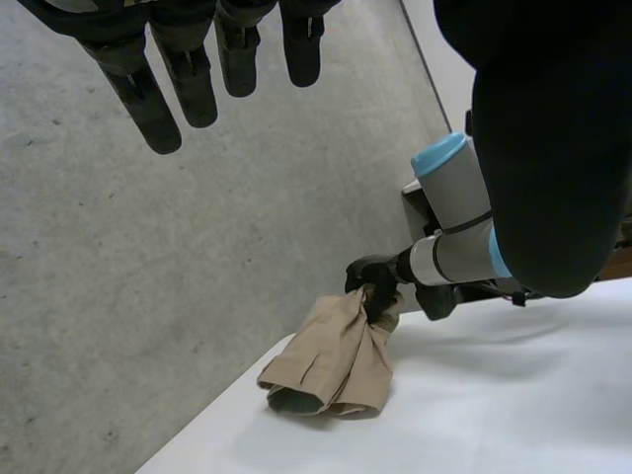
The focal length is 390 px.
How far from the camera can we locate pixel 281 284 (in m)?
1.008

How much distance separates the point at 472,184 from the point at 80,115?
0.694m

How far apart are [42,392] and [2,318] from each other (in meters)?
0.123

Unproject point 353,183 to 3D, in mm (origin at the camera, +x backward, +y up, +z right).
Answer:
(-1416, 209, 131)

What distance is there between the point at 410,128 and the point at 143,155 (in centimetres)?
153.2

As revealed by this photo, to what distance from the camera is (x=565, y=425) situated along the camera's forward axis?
363 millimetres

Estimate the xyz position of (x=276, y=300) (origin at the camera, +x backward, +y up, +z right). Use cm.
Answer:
(-97.8, -15.2, -10.3)

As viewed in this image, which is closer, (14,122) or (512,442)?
(512,442)

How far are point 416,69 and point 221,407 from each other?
89.27 inches

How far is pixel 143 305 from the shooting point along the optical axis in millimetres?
715

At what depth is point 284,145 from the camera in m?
1.162

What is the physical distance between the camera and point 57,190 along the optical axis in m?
0.651

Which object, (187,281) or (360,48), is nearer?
(187,281)

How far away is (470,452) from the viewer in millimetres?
378

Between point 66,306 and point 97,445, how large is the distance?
0.224 metres

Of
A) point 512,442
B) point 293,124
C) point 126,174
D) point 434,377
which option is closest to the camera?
point 512,442

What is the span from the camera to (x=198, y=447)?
61.4cm

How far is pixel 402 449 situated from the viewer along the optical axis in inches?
16.51

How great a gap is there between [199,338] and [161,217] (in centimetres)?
25.8

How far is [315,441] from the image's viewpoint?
1.633 feet

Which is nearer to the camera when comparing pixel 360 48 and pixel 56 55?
pixel 56 55

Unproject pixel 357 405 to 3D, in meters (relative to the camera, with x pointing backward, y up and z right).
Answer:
(-0.527, -0.225, 0.056)

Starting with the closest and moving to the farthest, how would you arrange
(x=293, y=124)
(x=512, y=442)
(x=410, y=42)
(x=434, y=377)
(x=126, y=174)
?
1. (x=512, y=442)
2. (x=434, y=377)
3. (x=126, y=174)
4. (x=293, y=124)
5. (x=410, y=42)
